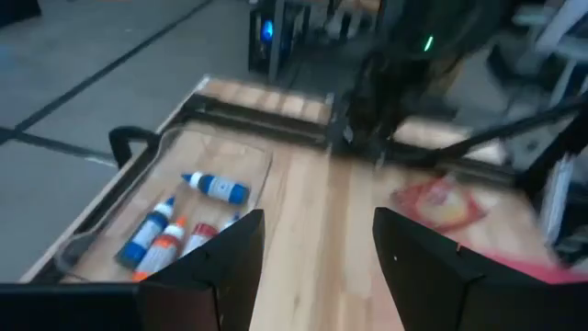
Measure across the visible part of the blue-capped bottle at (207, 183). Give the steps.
Physical span ≈ 12.1 cm
Edge pixels: (182, 175), (247, 197)
Span in pixels = sqrt((247 - 182)^2 + (197 - 175)^2) = 69 px
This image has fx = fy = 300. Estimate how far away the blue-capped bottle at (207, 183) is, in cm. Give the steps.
Distance = focal length * physical span / span in pixels = 300 * 12.1 / 69 = 52.6 cm
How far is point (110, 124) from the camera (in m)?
1.95
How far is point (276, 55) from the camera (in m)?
2.03
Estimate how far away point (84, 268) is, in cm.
39.5
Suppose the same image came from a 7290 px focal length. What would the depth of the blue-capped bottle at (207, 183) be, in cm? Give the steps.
Distance = focal length * physical span / span in pixels = 7290 * 12.1 / 69 = 1278.4 cm
